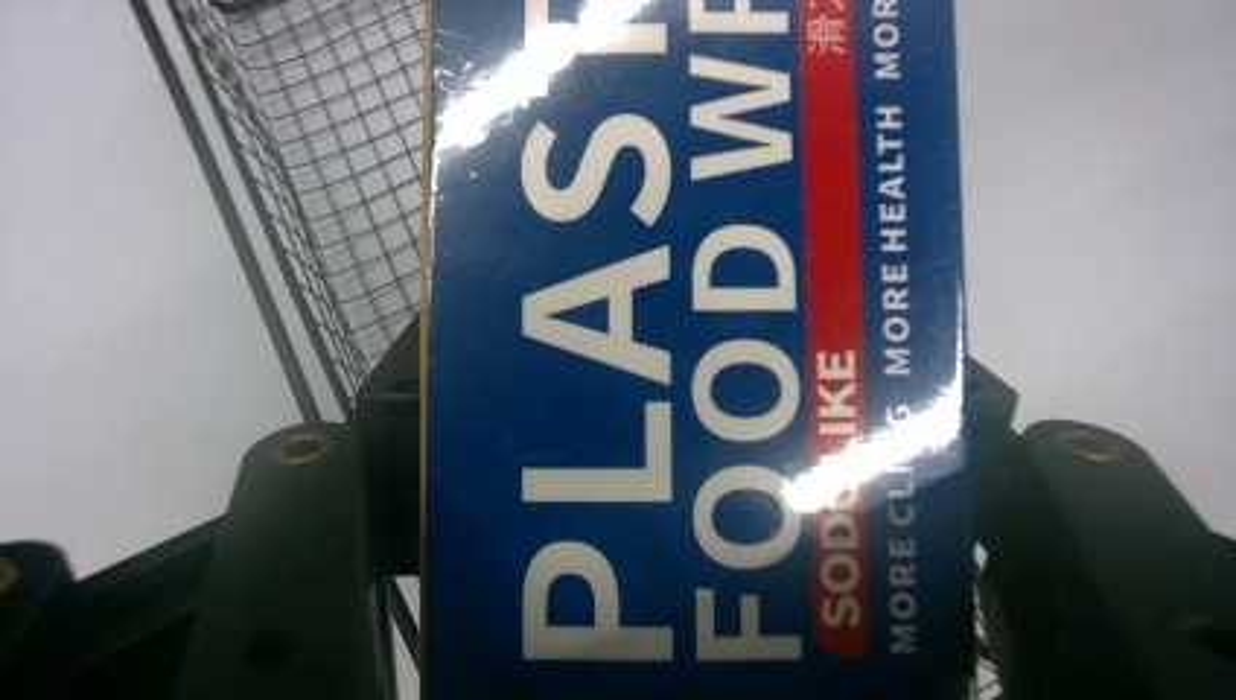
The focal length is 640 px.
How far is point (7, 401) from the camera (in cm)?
25.6
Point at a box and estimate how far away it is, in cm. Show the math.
Pixel: (698, 488)
Opposite edges: (429, 349), (963, 349)
Size in pixels = 963 - 429 = 534 px
True size ~ 5.9 cm
Depth = focal length * true size / size in pixels = 640 * 5.9 / 534 = 7.1 cm
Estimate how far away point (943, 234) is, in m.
0.069
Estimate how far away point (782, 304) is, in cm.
6.8
